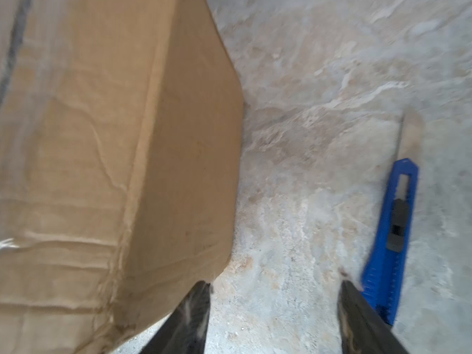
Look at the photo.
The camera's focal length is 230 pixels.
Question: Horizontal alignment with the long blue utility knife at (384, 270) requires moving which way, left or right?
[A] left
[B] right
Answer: B

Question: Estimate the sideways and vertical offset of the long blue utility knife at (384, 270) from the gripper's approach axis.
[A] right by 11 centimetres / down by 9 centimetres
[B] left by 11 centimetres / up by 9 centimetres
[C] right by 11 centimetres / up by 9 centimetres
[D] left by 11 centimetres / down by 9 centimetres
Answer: A

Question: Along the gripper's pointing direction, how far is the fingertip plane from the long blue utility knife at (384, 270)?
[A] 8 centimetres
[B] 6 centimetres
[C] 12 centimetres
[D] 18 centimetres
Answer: A

